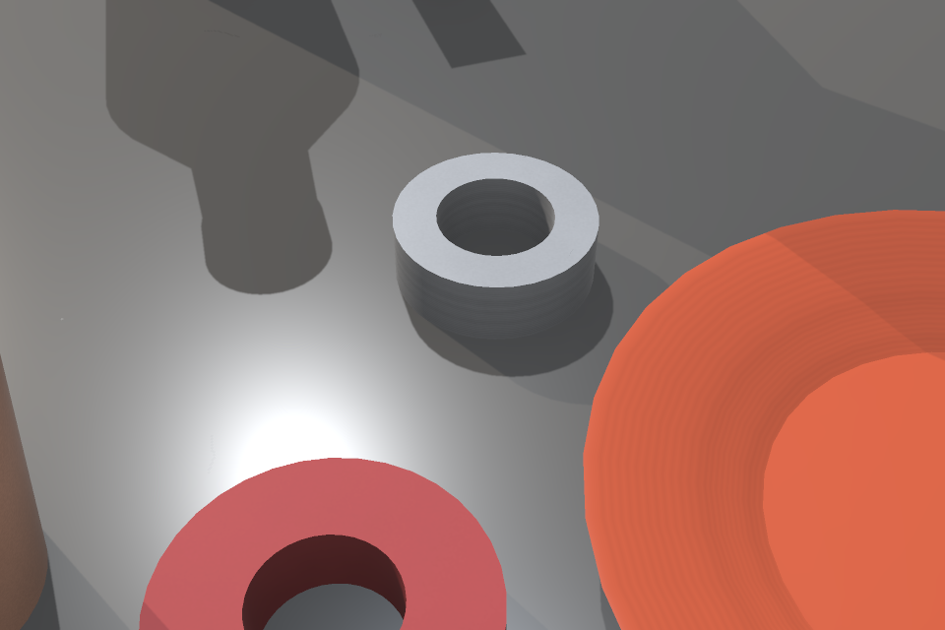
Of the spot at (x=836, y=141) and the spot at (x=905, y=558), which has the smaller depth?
the spot at (x=905, y=558)
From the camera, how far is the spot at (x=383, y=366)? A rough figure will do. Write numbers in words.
twenty-nine centimetres
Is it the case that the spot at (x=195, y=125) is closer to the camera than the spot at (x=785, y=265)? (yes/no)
no
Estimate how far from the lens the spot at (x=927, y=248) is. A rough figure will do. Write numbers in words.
thirty centimetres
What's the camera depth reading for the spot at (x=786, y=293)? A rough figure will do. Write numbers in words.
twenty-nine centimetres
